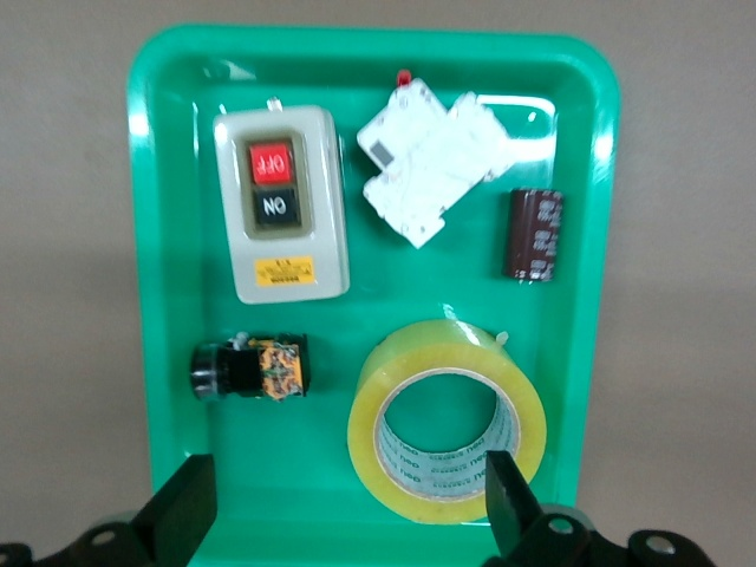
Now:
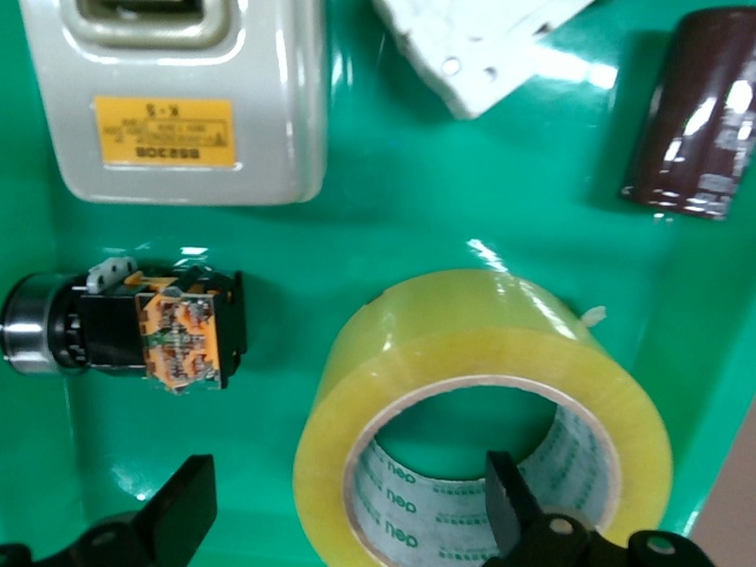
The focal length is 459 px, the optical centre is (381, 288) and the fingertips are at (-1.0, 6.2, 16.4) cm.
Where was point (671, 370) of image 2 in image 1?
[551, 365]
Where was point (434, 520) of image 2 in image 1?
[430, 471]
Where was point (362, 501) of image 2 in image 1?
[385, 453]
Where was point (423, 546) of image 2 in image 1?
[423, 481]
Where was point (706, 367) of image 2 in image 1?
[563, 360]
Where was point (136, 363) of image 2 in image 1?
[257, 386]
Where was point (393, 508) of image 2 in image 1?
[405, 464]
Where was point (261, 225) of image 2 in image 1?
[317, 307]
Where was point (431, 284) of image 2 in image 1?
[411, 329]
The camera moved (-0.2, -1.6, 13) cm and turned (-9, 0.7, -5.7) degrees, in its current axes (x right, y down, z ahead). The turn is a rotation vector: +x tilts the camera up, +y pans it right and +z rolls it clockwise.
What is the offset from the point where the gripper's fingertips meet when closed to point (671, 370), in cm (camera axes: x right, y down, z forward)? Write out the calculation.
Match in image 1: (551, 365)
Lens distortion: small
Corrected for the turn = (551, 365) rotated by (9, -0.7, 5.7) degrees = (537, 308)
Parallax in x = 537 - 671 = -134 px
Pixels from centre = 537 - 381 = 156 px
Depth = (focal length * move right - pixels from centre * move ahead) / parallax = (459 * (-0.2) - 156 * 13) / (-134) = (-91.8 - 2028) / (-134) = -2119.8 / (-134) = 15.8 cm
Right of the camera = (x - centre x) * depth / focal length = (671 - 381) * 15.8 / 459 = 10.0 cm
Down from the camera = (y - centre y) * depth / focal length = (370 - 288) * 15.8 / 459 = 2.8 cm
Offset = (right, down, depth) - fingertips = (10.0, 2.8, 15.8) - (-1.0, 6.2, 16.4) = (11.0, -3.4, -0.6) cm
Would closing now pinch that exact spot? no
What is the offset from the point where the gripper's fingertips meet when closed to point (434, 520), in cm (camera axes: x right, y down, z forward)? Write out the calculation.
Match in image 1: (430, 471)
Lens distortion: small
Corrected for the turn = (430, 471) rotated by (9, -0.7, 5.7) degrees = (408, 395)
Parallax in y = 395 - 520 = -125 px
Pixels from centre = 395 - 288 = 107 px
Depth = (focal length * move down - pixels from centre * move ahead) / parallax = (459 * (-1.6) - 107 * 13) / (-125) = (-734.4 - 1391) / (-125) = -2125.4 / (-125) = 17.0 cm
Right of the camera = (x - centre x) * depth / focal length = (434 - 381) * 17.0 / 459 = 2.0 cm
Down from the camera = (y - centre y) * depth / focal length = (520 - 288) * 17.0 / 459 = 8.6 cm
Offset = (right, down, depth) - fingertips = (2.0, 8.6, 17.0) - (-1.0, 6.2, 16.4) = (3.0, 2.4, 0.6) cm
Would closing now pinch that exact spot? no
